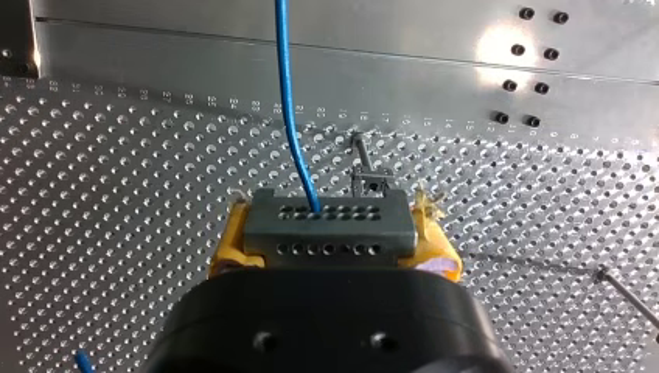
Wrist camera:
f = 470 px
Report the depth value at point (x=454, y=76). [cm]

I'd say 44.0cm.

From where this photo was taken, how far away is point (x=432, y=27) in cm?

It's about 42.4cm away.

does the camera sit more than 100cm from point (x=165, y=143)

no

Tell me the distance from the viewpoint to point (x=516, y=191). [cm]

Roughly 48.3cm from the viewpoint.

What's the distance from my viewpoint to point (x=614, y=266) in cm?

Somewhere near 51.3cm.

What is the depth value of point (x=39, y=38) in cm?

It's about 42.7cm away.

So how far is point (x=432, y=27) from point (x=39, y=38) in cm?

Around 35.8cm.

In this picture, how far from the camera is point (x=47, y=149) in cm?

That's 46.7cm.

